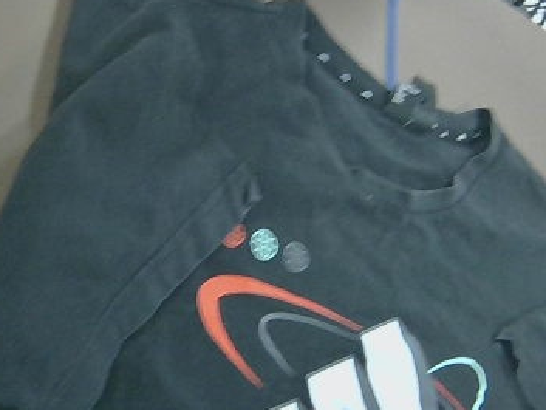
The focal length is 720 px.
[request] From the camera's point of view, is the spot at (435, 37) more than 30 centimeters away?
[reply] Yes.
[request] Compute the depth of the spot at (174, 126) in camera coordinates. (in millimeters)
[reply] ~382 millimeters.
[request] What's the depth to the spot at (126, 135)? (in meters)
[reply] ~0.352 meters.
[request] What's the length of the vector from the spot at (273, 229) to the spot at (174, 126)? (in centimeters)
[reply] ~8.6 centimeters.
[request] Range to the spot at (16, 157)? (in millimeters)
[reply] ~340 millimeters.
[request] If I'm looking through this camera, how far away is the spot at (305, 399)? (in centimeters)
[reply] ~39.6 centimeters.
